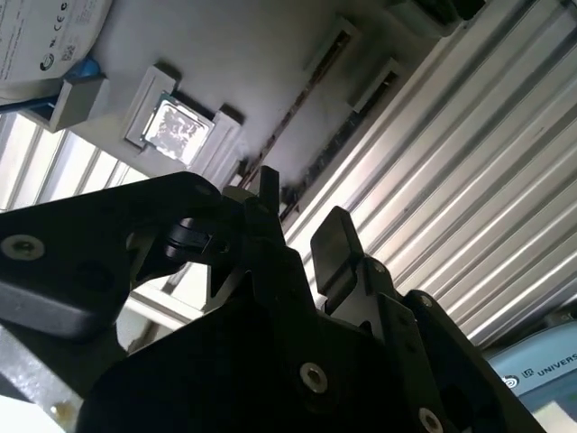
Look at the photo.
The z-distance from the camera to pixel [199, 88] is 22.7 centimeters.
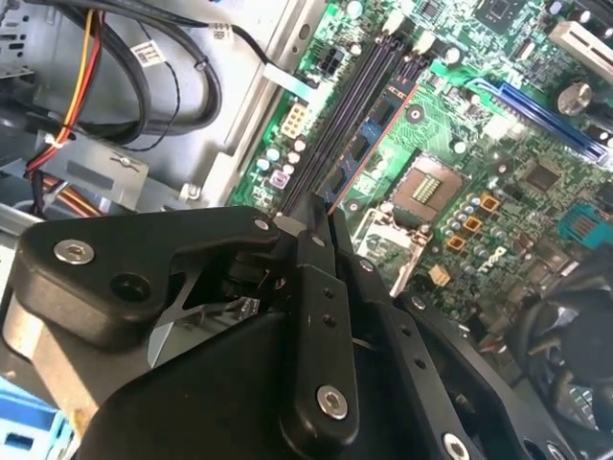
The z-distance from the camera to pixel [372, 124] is 15.6 centimeters.
